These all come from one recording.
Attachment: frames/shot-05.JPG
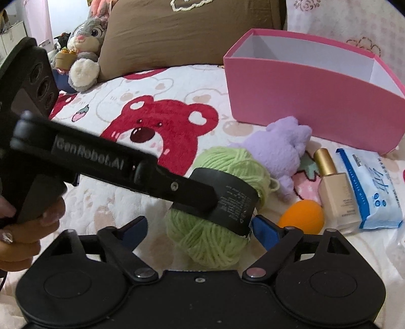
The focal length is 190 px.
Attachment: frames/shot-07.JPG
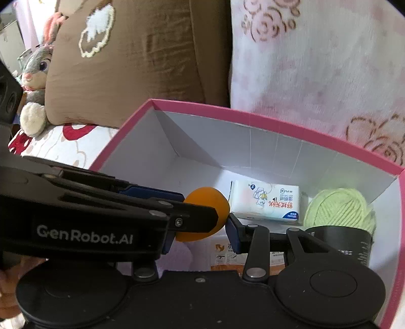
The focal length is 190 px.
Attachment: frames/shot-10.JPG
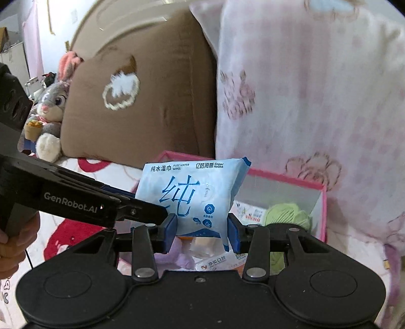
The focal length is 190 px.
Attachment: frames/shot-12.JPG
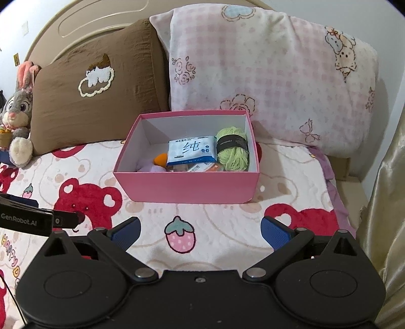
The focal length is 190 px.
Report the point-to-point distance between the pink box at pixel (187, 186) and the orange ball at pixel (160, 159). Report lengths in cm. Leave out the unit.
13.2
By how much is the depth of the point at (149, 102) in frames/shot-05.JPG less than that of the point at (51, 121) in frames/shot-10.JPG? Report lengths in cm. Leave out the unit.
19.7
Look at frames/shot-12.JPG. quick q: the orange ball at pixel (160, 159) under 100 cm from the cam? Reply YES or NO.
YES
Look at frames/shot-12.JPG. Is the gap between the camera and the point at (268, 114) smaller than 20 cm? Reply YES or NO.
NO
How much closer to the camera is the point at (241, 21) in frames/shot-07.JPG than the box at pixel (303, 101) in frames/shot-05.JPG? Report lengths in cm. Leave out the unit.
7.0
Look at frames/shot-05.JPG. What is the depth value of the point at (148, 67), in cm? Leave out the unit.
49.7
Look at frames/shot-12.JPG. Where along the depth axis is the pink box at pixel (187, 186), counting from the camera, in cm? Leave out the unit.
36.6
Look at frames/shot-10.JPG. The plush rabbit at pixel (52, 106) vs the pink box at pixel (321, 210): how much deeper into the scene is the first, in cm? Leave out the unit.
34.2
